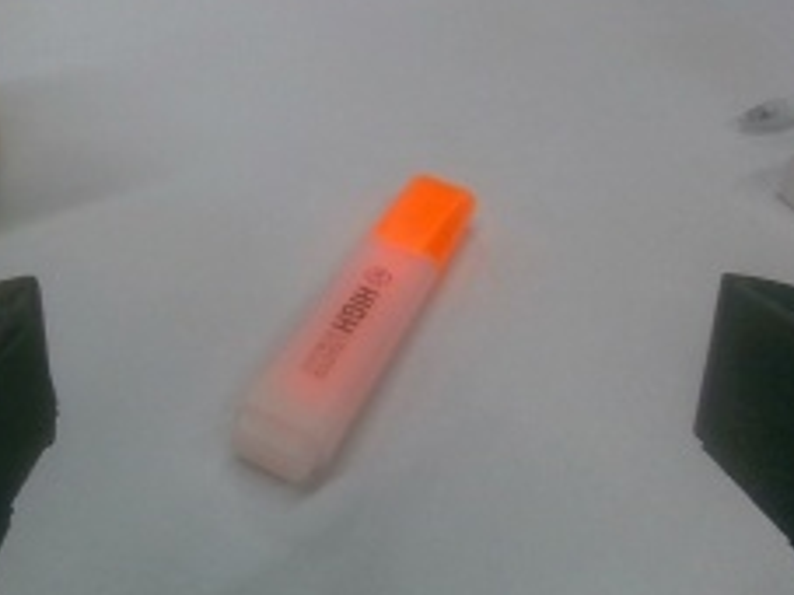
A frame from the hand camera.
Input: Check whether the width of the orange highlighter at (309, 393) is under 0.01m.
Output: no
